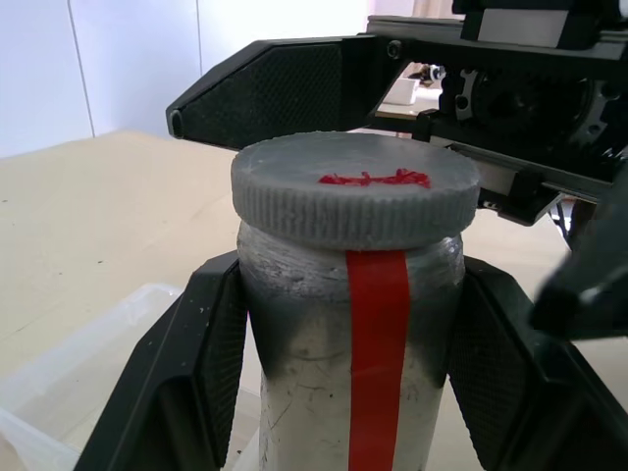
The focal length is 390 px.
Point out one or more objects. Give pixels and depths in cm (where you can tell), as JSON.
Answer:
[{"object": "jar", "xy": [304, 372], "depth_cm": 7.5}, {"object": "grey lid", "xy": [354, 191], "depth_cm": 6.1}, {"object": "transparent box", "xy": [78, 362]}]

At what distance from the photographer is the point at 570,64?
87mm

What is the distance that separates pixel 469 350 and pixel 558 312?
0.070 feet

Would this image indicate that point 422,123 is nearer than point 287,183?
No

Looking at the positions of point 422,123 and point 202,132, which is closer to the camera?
point 202,132

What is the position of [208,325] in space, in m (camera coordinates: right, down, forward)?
(-0.018, 0.015, 0.066)

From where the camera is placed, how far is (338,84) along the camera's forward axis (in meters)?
0.104

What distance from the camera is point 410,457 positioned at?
3.27 inches

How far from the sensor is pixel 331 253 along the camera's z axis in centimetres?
6.5

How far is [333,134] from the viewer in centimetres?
9.2

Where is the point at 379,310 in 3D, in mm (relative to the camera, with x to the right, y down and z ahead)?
(11, 12, 66)

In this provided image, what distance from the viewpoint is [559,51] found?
87 mm

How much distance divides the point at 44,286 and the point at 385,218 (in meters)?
0.357

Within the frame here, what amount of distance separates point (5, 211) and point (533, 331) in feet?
1.844

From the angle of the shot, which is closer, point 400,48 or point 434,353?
point 434,353

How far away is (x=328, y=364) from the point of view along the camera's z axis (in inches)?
2.85

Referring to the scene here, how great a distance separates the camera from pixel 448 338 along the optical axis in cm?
7.7
